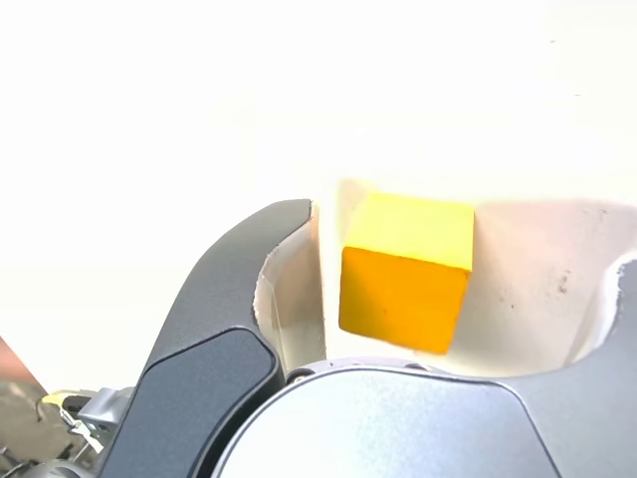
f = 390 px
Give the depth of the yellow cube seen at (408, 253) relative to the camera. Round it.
The yellow cube seen at (408, 253) sits about 12cm away.
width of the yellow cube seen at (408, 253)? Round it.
The yellow cube seen at (408, 253): about 4cm.
